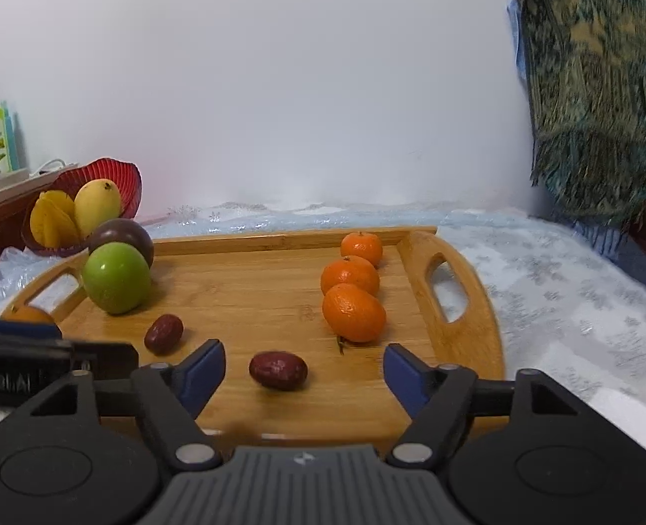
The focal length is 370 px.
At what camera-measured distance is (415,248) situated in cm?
33.7

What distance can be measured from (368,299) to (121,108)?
0.693m

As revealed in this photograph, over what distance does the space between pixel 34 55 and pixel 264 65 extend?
583 millimetres

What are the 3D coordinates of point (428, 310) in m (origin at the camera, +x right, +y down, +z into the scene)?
(0.075, 0.034, 0.255)

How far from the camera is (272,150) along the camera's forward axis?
26.39 inches

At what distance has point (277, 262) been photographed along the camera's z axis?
0.355 meters

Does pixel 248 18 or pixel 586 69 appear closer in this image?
pixel 586 69

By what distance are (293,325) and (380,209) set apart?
39.0cm

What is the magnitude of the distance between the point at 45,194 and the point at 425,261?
472 mm

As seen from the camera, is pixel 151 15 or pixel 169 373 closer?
pixel 169 373

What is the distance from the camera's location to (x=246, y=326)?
0.261m

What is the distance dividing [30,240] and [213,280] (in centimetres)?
37.0

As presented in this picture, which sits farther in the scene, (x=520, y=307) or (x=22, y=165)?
(x=22, y=165)

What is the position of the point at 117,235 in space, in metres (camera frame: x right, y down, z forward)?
(-0.185, -0.024, 0.299)

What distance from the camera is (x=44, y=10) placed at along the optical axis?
523mm

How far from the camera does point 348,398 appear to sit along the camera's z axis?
0.630ft

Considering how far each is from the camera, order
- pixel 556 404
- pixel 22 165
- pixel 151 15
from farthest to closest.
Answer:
pixel 22 165 → pixel 151 15 → pixel 556 404

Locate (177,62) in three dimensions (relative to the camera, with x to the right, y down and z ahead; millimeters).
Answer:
(-277, -384, 600)

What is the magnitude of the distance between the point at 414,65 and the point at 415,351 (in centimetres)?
56.3

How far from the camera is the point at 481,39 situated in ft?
1.832

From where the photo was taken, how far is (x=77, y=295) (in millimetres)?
302

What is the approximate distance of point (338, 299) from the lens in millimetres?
227

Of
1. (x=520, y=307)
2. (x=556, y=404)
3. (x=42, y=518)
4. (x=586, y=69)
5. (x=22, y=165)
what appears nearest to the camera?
(x=42, y=518)
